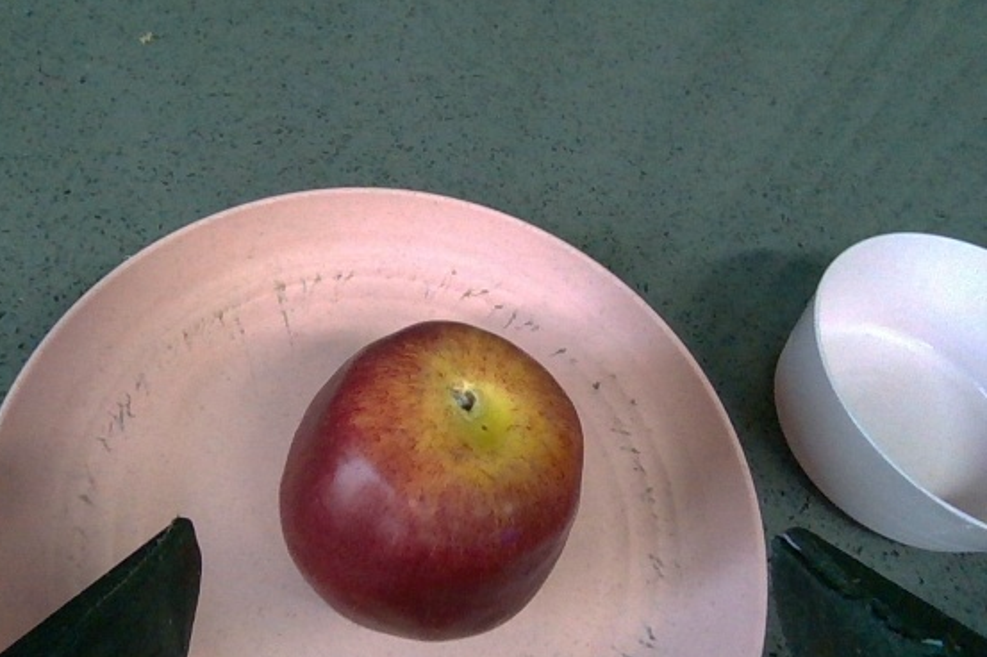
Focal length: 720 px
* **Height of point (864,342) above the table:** 0.0cm
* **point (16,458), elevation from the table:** 2.1cm
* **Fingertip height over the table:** 11.8cm
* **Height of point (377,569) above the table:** 5.9cm
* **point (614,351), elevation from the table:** 1.5cm
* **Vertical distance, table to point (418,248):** 1.6cm
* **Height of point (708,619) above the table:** 1.8cm
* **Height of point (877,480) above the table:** 3.3cm
